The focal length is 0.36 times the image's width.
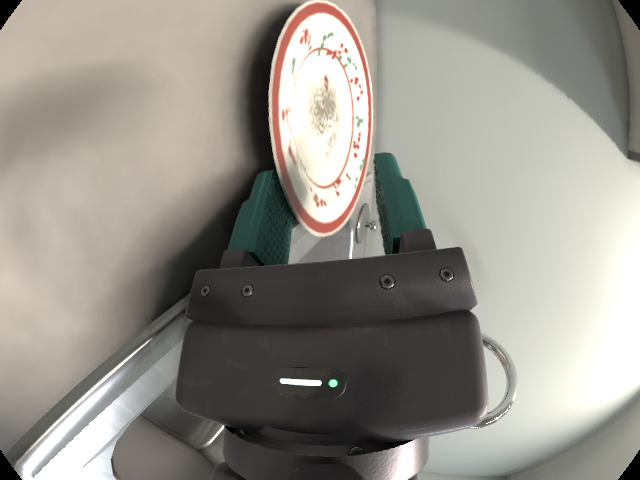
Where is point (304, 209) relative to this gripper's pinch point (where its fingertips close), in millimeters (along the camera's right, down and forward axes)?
(-15, 11, 20)

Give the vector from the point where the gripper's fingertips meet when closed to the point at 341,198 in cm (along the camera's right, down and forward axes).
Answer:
(1.5, -0.9, 8.9)

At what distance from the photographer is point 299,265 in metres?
0.072

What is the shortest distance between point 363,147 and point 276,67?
17.7 cm

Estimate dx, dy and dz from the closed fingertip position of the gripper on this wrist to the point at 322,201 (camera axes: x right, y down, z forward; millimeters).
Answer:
(-3, 0, 54)

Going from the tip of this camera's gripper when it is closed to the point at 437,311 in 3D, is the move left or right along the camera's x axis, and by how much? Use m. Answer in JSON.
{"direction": "right", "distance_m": 0.026}

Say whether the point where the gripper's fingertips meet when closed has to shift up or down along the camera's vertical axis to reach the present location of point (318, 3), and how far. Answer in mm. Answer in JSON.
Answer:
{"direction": "up", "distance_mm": 125}

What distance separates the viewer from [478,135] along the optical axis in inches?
11.37

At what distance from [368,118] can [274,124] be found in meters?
0.184

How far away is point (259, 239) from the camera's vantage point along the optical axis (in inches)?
3.71

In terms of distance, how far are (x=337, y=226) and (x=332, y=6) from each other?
190 millimetres

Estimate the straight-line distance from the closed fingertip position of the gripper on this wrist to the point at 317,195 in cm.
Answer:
4.7

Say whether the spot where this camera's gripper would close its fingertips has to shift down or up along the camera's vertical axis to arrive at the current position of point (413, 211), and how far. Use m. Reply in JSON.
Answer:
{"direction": "down", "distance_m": 0.019}

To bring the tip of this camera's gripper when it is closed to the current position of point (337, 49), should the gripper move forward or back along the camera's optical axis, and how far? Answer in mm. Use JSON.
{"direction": "forward", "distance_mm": 23}

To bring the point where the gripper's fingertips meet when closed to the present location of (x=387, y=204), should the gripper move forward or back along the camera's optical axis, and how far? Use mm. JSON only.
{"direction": "back", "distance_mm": 41}

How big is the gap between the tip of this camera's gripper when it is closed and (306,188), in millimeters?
28

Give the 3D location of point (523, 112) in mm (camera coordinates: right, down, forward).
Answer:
(333, -209, 230)

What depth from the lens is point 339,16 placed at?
12.3cm

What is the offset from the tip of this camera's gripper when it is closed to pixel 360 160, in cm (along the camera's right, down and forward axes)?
(4.1, -5.9, 11.9)

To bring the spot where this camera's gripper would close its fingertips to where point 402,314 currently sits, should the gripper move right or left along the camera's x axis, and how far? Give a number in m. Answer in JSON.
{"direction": "right", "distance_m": 0.017}
